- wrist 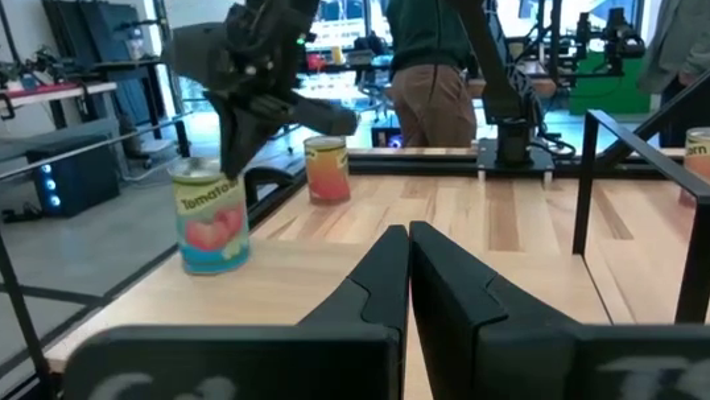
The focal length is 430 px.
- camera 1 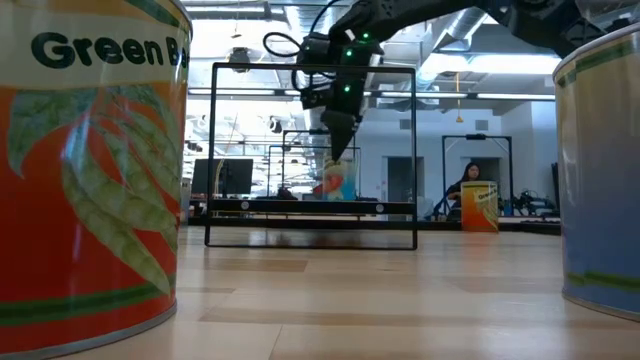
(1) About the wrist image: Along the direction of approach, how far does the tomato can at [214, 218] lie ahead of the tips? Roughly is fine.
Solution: Around 25 centimetres
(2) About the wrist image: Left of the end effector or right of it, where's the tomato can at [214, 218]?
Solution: Left
